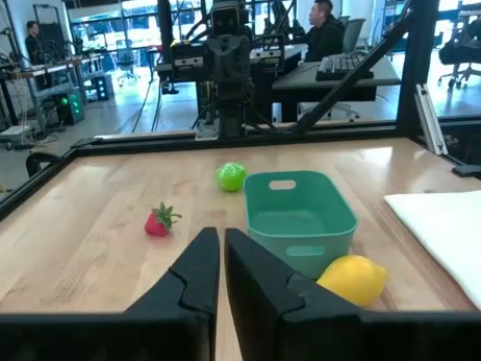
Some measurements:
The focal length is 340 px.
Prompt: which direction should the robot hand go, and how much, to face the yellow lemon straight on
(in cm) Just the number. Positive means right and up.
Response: (+12.2, -11.0)

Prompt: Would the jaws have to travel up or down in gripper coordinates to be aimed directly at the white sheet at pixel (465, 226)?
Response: down

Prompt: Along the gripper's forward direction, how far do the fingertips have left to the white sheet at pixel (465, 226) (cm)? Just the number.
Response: 23.7

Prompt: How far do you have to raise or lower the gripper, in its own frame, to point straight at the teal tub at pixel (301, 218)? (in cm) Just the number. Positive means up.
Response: -12.9

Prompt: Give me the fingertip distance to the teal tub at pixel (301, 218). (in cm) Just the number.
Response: 34.7

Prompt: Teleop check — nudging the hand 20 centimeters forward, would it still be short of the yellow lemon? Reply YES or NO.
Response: NO.

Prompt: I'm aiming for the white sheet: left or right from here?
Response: right

